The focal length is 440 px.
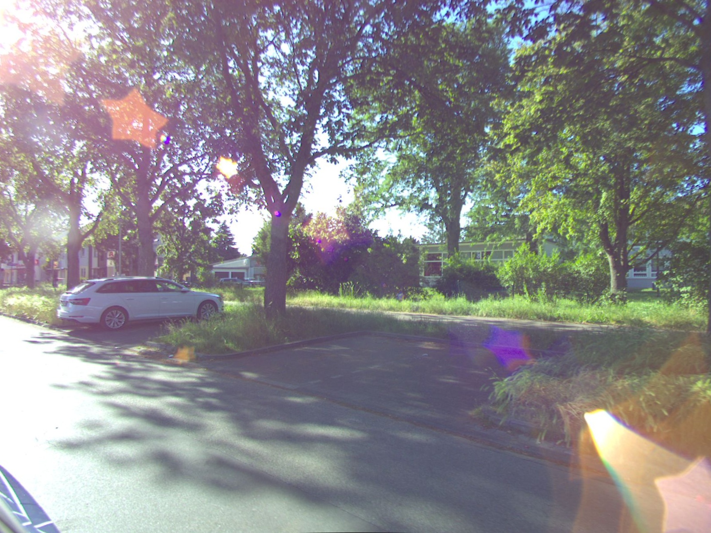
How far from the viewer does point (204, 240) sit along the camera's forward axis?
3571 cm

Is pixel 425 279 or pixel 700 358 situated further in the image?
pixel 425 279

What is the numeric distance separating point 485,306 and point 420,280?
4.63 m

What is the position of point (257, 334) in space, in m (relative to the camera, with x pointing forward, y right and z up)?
(9.71, -2.15, -1.45)

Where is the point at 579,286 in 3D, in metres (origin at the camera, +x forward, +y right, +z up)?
(16.43, 8.33, -0.70)

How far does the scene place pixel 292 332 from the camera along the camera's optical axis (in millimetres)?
10150

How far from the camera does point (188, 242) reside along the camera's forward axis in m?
32.8

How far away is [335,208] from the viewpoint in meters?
22.4

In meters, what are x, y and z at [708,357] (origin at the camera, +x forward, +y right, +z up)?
(4.66, 3.74, -0.93)

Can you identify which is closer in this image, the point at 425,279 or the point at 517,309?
the point at 517,309

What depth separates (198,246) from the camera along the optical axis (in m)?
36.7

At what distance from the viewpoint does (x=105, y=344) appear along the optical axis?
10.7m

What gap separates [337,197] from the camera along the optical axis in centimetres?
1544

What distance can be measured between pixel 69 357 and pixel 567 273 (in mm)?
15233

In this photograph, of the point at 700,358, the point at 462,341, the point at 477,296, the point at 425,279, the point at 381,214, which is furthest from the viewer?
the point at 381,214

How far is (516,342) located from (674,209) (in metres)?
8.63

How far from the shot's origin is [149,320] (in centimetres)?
1335

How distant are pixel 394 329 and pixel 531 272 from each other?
7590 mm

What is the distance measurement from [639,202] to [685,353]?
1099 cm

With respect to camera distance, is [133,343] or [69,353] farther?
[133,343]

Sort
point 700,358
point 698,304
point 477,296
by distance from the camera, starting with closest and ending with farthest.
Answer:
1. point 700,358
2. point 698,304
3. point 477,296

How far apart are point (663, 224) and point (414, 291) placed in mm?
9283

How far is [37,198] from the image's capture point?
67.7 feet
